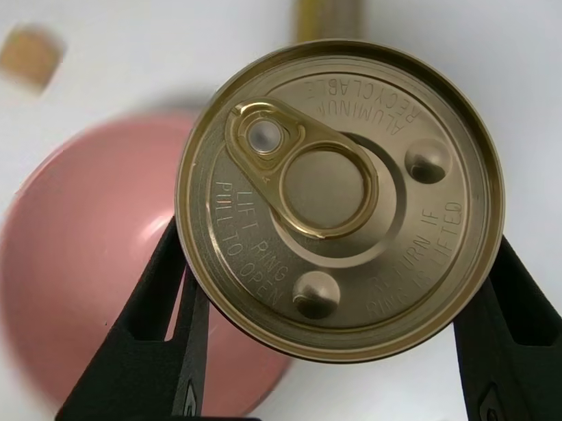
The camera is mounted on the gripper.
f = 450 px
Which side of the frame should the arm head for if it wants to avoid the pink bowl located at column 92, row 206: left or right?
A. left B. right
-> B
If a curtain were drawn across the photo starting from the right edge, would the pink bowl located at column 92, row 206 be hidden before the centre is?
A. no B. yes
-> A
